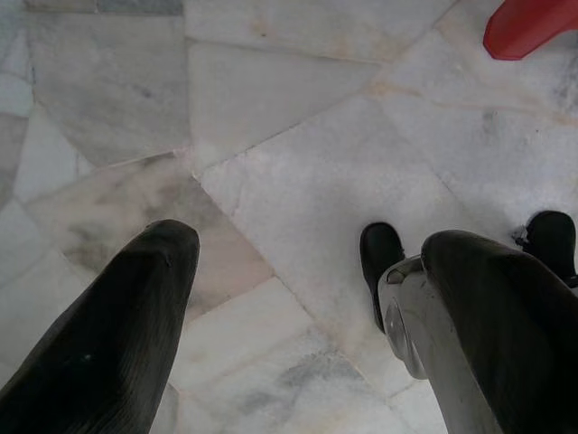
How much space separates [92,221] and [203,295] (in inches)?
10.08

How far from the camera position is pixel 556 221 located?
580 millimetres

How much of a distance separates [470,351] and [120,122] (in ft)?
2.362

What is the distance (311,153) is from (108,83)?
396 millimetres

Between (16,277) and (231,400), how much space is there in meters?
0.495

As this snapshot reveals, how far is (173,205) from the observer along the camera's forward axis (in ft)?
2.192

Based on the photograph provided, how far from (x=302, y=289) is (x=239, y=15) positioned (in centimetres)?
49.0

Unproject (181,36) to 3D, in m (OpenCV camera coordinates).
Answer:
(-0.197, -0.321, 0.644)

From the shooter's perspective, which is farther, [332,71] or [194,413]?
[194,413]

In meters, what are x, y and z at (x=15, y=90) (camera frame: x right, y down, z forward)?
(-0.530, -0.243, 0.696)

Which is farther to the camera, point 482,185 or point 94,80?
point 94,80

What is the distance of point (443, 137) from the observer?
60.9 cm

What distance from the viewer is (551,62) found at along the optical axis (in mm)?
583

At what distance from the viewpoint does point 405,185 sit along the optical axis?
0.621m

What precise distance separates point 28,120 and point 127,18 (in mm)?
275

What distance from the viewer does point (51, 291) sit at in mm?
718

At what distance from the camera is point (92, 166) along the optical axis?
0.684 meters

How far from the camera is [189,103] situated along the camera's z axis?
0.651 m

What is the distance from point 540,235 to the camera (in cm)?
58.2

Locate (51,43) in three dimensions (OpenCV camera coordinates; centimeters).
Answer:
(-44.9, -32.5, 67.8)

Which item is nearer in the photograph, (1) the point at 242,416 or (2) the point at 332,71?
(2) the point at 332,71
